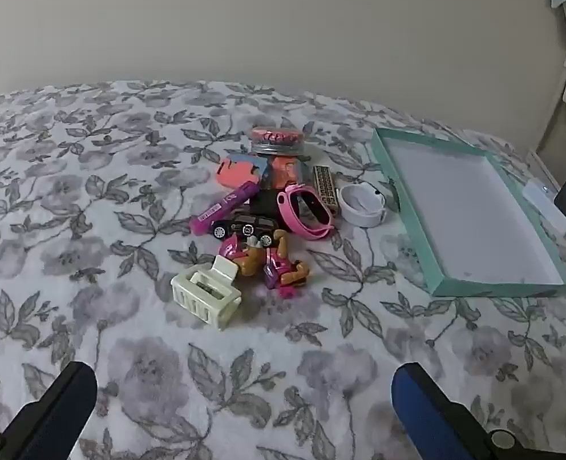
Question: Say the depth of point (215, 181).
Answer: 415 millimeters

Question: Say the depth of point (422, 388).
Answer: 90 millimeters

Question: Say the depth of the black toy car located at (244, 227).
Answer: 322 millimeters

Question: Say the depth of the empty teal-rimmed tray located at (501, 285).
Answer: 317 millimeters

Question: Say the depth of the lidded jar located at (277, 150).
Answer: 424 millimeters

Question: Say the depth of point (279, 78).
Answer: 654 millimeters

